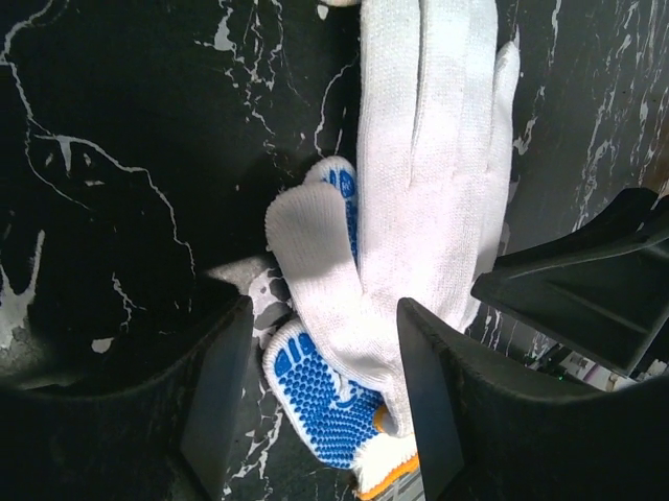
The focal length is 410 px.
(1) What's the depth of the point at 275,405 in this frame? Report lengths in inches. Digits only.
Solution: 7.2
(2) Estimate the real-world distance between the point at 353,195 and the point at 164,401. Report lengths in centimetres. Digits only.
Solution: 11.1
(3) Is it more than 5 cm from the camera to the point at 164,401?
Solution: Yes.
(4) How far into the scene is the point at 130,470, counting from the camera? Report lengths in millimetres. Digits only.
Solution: 62
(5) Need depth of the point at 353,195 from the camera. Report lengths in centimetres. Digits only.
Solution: 16.3
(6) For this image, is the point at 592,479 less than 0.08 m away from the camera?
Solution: Yes.
